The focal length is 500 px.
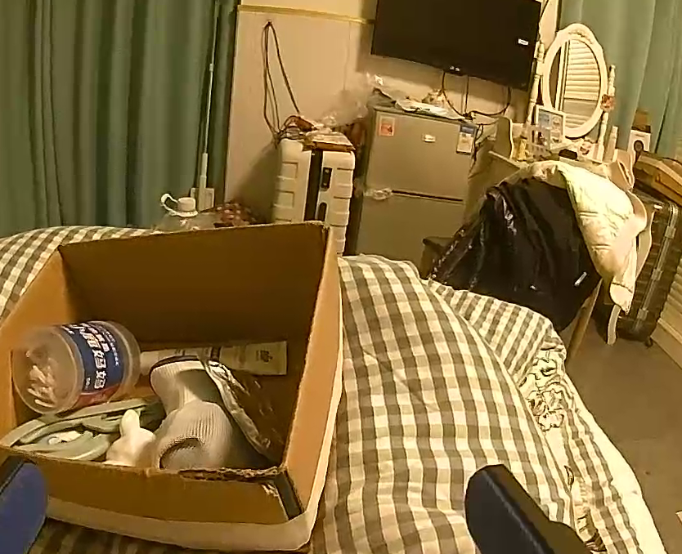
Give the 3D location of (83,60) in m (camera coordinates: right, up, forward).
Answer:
(-1.066, 0.969, 1.835)

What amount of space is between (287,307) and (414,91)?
1.895 meters

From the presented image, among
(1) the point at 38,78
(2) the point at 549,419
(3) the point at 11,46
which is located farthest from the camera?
(1) the point at 38,78

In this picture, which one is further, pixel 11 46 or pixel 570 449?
pixel 11 46

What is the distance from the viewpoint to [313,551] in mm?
258

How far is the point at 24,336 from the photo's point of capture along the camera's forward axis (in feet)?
0.987

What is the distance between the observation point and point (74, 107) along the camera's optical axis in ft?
6.300

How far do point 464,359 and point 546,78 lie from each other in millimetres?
2059

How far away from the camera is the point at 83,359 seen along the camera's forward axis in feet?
0.975

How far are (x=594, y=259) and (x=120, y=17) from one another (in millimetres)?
1971

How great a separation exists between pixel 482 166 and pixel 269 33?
106.7cm

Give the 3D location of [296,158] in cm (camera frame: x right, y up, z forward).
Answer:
(-14.5, 40.6, 169.8)

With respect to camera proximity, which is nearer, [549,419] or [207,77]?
[549,419]

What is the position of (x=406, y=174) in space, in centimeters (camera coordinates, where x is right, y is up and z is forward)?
(24.4, 37.6, 182.1)

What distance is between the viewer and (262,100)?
6.628 feet

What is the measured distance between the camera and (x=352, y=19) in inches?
75.48

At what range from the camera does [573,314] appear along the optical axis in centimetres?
119.6

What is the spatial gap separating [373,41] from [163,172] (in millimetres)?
1083

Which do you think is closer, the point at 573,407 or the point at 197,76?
the point at 573,407

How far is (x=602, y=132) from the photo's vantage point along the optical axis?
2093 millimetres

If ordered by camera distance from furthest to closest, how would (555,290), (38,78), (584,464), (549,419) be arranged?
(38,78), (555,290), (549,419), (584,464)

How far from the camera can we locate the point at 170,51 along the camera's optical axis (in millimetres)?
1948

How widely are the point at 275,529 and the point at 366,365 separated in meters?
0.167
